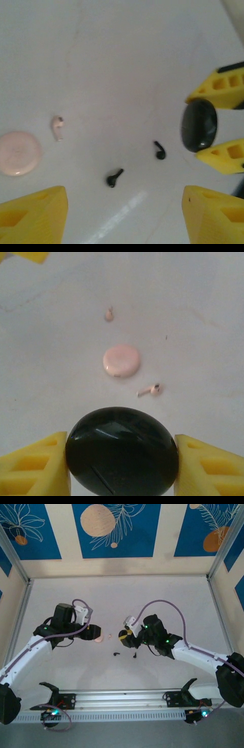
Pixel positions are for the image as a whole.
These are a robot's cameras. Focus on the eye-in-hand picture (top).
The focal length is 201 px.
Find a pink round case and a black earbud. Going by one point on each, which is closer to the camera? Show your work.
Pink round case: at (17, 152), depth ≈ 21.6 cm
Black earbud: at (114, 178), depth ≈ 28.0 cm
Comparison: 21.6 < 28.0
Closer to the camera: pink round case
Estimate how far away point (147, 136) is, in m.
0.335
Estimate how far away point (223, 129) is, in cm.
44.7
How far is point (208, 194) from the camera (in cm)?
7.9
